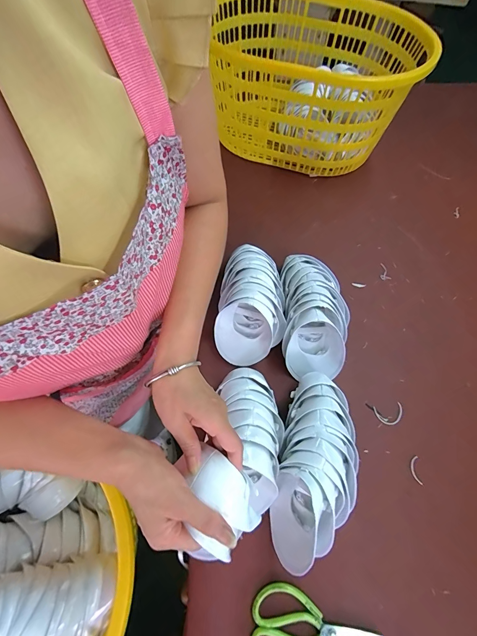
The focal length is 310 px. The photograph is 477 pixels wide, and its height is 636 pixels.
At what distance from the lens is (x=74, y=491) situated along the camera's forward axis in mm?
577

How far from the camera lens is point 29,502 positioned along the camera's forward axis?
21.34 inches

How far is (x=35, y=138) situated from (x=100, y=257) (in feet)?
0.250

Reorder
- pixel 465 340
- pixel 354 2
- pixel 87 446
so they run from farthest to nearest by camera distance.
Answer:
pixel 354 2 → pixel 465 340 → pixel 87 446

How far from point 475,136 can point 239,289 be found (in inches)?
43.10

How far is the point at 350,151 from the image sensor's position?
87.1 centimetres

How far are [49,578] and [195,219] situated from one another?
565 mm

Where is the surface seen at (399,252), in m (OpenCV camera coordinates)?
(0.428, -0.175, 0.815)

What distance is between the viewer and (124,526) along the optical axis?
0.457m

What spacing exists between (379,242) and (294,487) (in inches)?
25.62

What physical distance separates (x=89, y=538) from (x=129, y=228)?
1.885ft

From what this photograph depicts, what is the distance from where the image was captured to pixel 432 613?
465 millimetres

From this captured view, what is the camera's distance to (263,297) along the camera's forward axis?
61.0 cm

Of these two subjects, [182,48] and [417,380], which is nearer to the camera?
[182,48]

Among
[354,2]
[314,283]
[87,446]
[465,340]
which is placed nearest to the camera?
[87,446]

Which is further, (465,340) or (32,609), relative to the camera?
(465,340)

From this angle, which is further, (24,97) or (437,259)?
(437,259)

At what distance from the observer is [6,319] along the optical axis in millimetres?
186

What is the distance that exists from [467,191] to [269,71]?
29.35 inches

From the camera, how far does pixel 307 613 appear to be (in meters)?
0.466

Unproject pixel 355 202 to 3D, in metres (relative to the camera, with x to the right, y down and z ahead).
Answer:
(0.344, -0.340, 0.900)

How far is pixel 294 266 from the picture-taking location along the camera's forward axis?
2.272 feet

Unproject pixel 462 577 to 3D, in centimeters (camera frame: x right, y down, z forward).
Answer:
(35.6, 41.3, 48.7)
